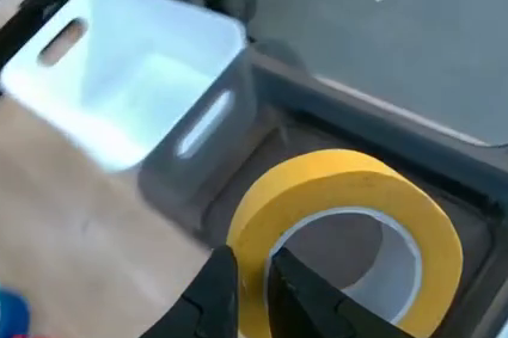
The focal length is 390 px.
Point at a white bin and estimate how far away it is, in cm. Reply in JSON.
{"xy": [148, 80], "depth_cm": 37.9}
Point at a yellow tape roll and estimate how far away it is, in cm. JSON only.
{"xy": [332, 182], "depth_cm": 9.7}
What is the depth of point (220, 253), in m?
0.101
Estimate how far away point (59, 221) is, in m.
0.344
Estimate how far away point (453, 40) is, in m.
1.053
